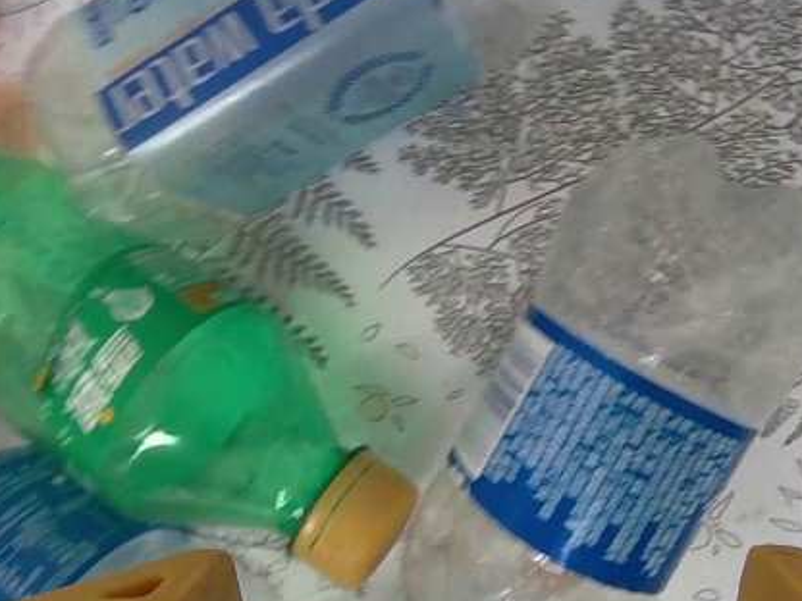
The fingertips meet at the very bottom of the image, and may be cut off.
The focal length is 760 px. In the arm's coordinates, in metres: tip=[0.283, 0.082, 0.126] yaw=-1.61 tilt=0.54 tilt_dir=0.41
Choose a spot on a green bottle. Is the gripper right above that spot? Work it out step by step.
Green bottle: pixel (157, 363)
Spot straight below the gripper: (562, 492)
Offset right in the picture ≈ -0.090 m
Offset up in the picture ≈ 0.025 m
Picture right, in the arm's axes = (cos(yaw), sin(yaw)) = (cos(-1.61), sin(-1.61)) = (-0.039, -0.999)
Picture up, in the arm's axes = (-sin(yaw), cos(yaw)) = (0.999, -0.039)
Move = offset right · picture right + offset up · picture up = -0.090 · (-0.039, -0.999) + 0.025 · (0.999, -0.039) = (0.028, 0.089) m
New position = tip + move = (0.283, 0.082) + (0.028, 0.089) = (0.311, 0.171) m
Length of the move = √(0.028² + 0.089²) = 0.093 m
Lined up (within 0.02 m)? 0.093 ≥ 0.02, so no
